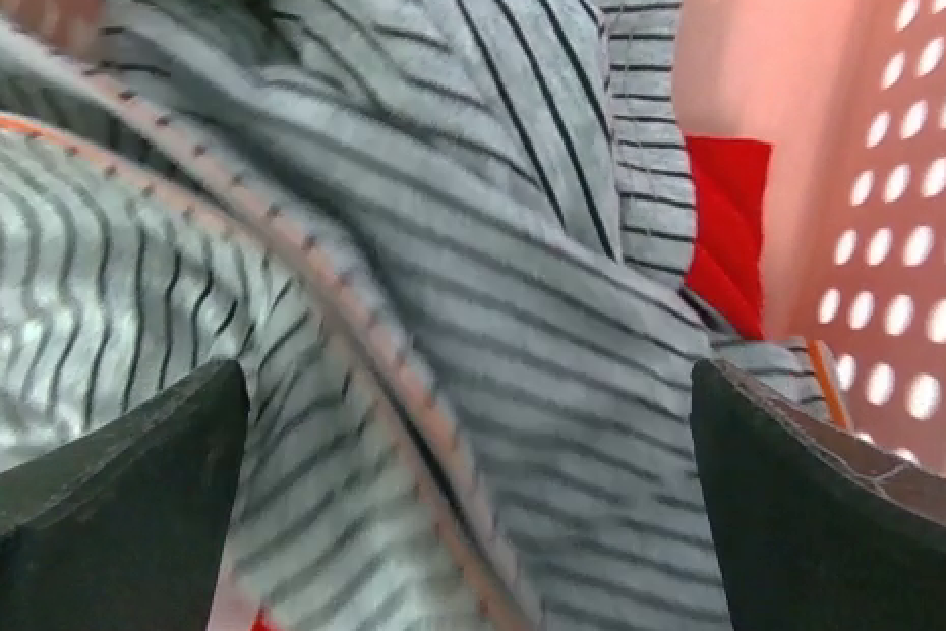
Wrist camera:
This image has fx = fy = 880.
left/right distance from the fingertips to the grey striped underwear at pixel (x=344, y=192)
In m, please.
0.019 m to the left
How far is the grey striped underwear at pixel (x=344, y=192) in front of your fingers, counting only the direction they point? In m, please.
0.019 m
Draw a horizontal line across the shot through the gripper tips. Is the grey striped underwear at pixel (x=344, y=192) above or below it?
above
